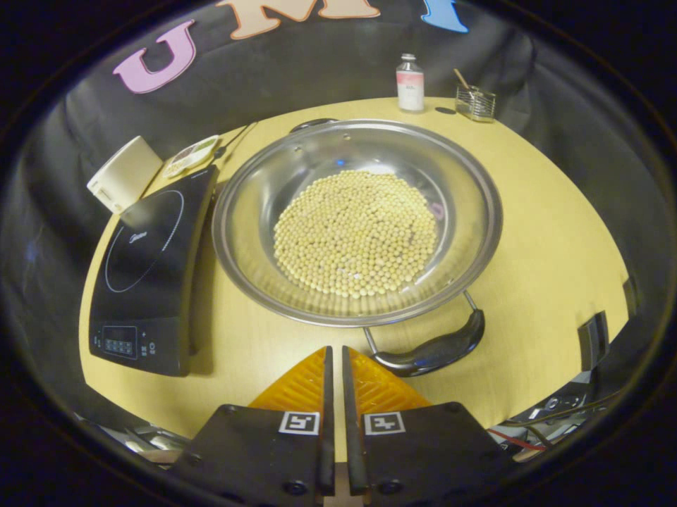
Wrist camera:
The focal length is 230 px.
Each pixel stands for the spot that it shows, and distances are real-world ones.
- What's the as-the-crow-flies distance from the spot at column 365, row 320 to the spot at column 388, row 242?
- 126mm
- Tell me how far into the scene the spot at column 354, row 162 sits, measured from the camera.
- 302mm
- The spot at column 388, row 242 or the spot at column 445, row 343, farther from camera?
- The spot at column 388, row 242
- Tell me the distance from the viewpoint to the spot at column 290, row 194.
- 290mm
